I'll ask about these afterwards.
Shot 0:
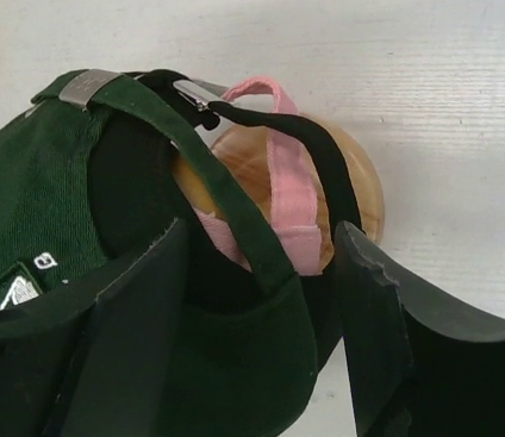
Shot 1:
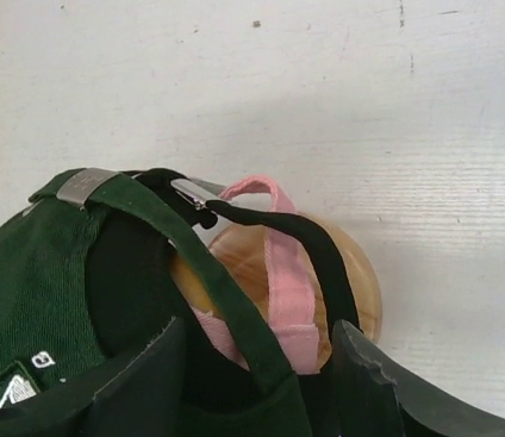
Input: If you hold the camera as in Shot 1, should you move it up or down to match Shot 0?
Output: down
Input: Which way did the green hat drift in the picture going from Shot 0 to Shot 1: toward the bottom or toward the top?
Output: toward the bottom
